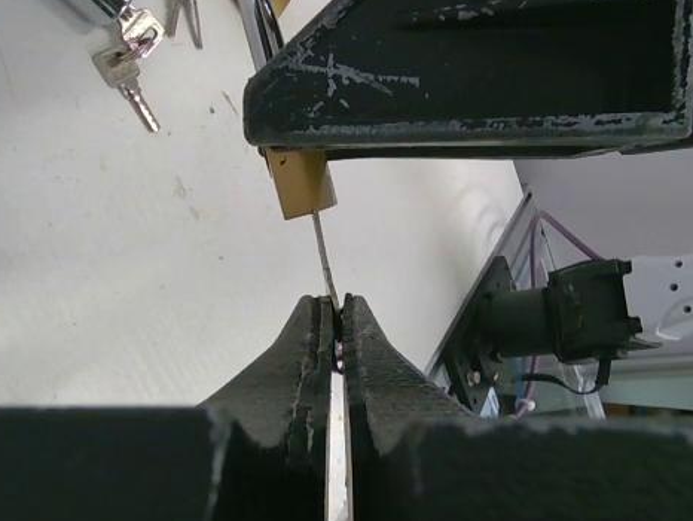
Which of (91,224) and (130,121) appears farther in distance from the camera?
(130,121)

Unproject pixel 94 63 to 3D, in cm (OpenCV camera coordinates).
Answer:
(-11.0, -8.6, 24.8)

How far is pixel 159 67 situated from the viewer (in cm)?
27.9

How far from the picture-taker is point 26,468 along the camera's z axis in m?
0.032

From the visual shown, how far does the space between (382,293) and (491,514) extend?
0.389 m

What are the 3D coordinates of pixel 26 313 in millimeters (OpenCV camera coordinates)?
(-115, 19, 208)

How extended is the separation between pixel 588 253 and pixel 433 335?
17.18 inches

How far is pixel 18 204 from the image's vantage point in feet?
0.692

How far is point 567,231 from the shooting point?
2.661 ft

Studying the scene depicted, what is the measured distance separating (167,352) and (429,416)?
202 millimetres

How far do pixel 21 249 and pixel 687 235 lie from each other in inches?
30.72

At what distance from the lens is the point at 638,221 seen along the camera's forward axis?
0.770 m

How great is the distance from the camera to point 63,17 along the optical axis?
239 mm

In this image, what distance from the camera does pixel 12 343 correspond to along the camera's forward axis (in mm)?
202

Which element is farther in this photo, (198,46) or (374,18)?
(198,46)

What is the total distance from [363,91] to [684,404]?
0.904 m

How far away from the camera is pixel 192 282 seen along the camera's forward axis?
0.902 feet

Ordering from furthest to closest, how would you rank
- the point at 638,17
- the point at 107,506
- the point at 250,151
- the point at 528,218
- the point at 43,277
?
the point at 528,218 → the point at 250,151 → the point at 43,277 → the point at 638,17 → the point at 107,506

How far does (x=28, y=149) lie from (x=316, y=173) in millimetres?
147

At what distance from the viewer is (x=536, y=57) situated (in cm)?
10.7

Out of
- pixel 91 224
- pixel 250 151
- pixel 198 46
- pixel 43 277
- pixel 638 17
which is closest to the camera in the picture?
pixel 638 17

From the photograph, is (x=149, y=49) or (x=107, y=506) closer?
(x=107, y=506)

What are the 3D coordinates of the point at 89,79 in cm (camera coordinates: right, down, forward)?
(-11.0, -7.8, 24.5)
